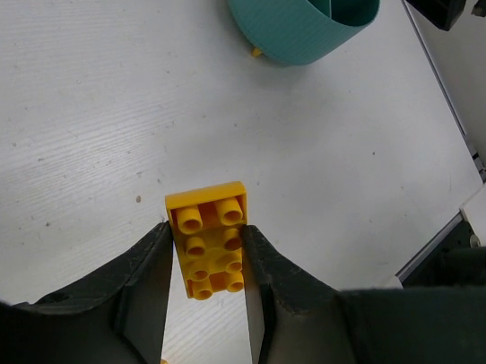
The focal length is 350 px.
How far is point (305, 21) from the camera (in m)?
0.322
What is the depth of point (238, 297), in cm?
31.7
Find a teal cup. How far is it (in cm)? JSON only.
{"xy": [298, 22], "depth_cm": 32.6}
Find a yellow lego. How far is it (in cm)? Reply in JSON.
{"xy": [208, 217], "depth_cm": 14.6}
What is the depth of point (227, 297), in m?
0.311
